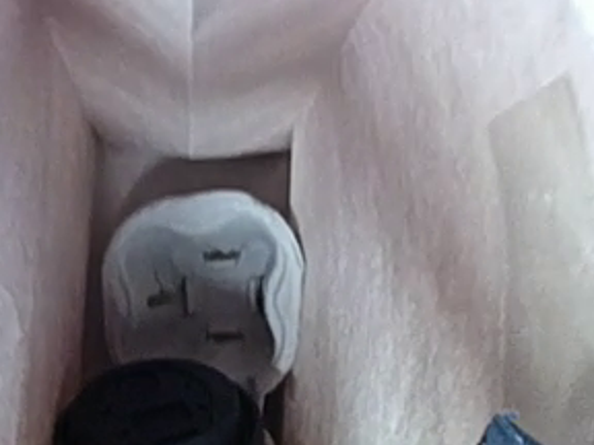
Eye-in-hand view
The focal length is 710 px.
What margin of depth does the spot at pixel (97, 301) have over the spot at pixel (425, 305)? -> Something like 17.6 cm.
What margin of depth does the spot at pixel (9, 233) have over the spot at pixel (522, 163)? -> Something like 6.1 cm.
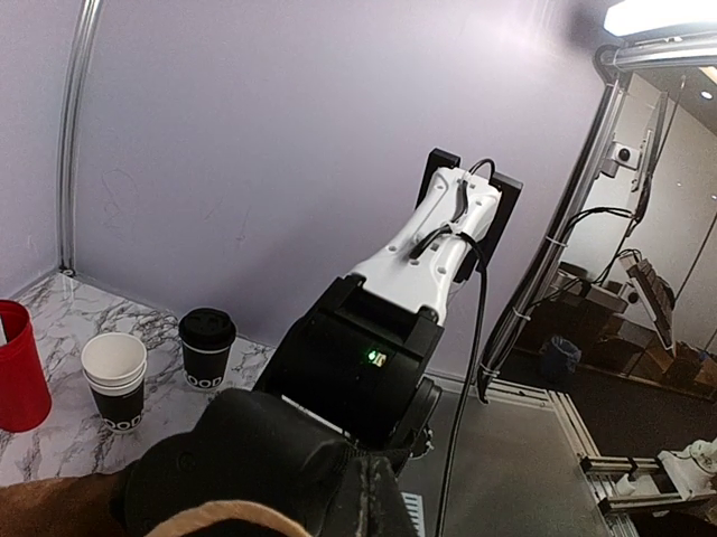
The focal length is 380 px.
What margin of depth does the spot at pixel (639, 369) have over the spot at pixel (236, 46)? -> Something like 219.9 cm.
What margin of depth does the spot at pixel (56, 319) have over the spot at pixel (426, 347)? -> Something like 35.9 cm.
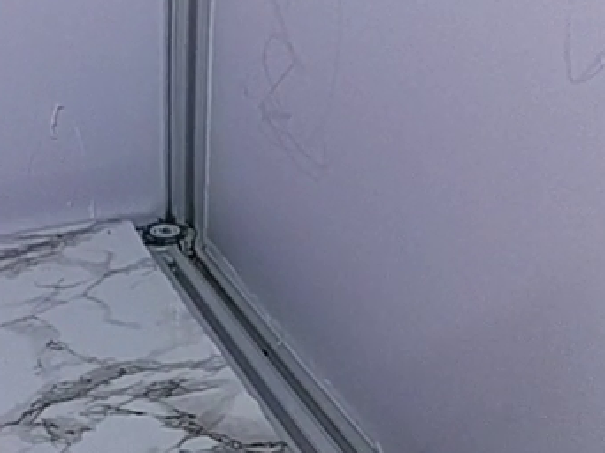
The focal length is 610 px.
What margin of depth does the spot at pixel (239, 36) have over the spot at pixel (469, 186)? -> Something like 18.0 cm.
What margin of depth does the spot at pixel (374, 271) have over the spot at pixel (508, 39)? -> Something like 10.6 cm.
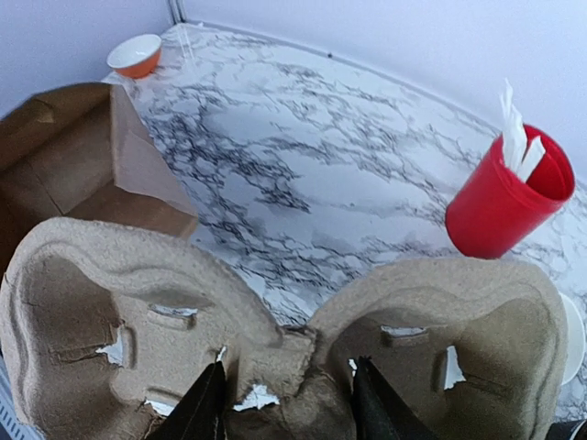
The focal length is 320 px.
What margin of depth does the spot at pixel (336, 57) have over the spot at pixel (145, 406)? -> Something like 47.6 cm.
What margin of depth does the spot at pixel (325, 181) have over the spot at pixel (334, 330)? -> Something like 34.9 cm.
